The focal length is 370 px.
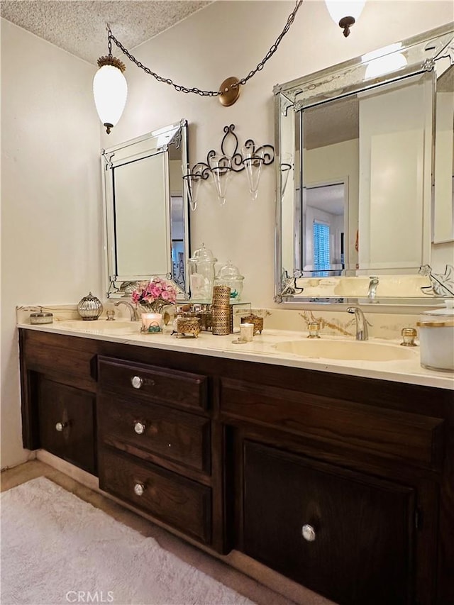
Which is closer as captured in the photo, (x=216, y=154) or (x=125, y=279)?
(x=216, y=154)

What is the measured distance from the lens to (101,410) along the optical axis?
1.52 meters

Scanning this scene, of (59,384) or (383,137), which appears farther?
(59,384)

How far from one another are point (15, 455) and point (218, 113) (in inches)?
83.1

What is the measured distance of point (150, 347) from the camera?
1331 mm

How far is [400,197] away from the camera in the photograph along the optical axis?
1.32 m

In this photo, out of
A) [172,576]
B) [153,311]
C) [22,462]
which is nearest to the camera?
[172,576]

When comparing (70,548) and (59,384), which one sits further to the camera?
(59,384)

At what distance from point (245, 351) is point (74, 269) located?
157 cm

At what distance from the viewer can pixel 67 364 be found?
1.71m

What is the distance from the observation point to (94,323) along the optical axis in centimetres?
214

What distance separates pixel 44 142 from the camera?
6.94 ft

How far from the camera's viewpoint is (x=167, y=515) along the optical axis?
1.32 meters

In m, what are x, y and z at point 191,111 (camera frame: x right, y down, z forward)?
(-0.18, -0.99, 1.91)

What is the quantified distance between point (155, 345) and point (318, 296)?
27.3 inches

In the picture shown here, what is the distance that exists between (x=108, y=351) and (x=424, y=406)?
3.78ft

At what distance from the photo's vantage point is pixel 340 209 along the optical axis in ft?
4.74

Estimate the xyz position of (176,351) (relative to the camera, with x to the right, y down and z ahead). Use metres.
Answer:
(-0.17, 0.17, 1.26)

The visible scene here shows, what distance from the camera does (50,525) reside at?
1.50 m

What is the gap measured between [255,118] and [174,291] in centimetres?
88

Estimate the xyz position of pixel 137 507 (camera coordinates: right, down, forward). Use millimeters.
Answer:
(-349, 797, 1420)

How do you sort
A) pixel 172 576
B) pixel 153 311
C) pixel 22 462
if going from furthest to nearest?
pixel 22 462
pixel 153 311
pixel 172 576

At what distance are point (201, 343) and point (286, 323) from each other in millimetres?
474
